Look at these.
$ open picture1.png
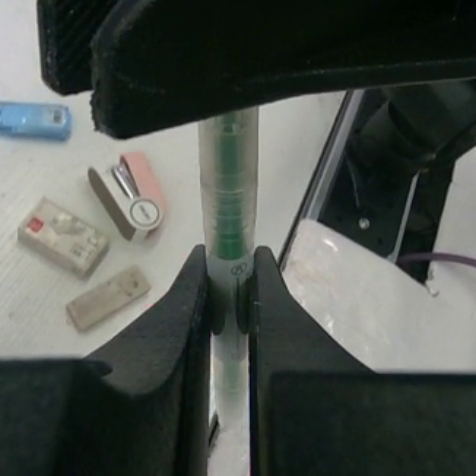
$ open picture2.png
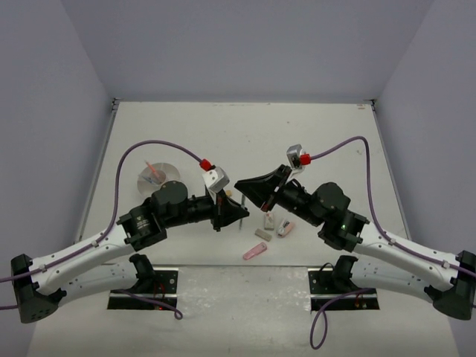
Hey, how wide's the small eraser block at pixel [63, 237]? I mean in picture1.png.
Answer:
3.3 centimetres.
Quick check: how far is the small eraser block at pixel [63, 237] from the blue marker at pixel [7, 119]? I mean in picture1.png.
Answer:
10.0 centimetres.
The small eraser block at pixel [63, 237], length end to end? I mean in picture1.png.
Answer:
5.6 centimetres.
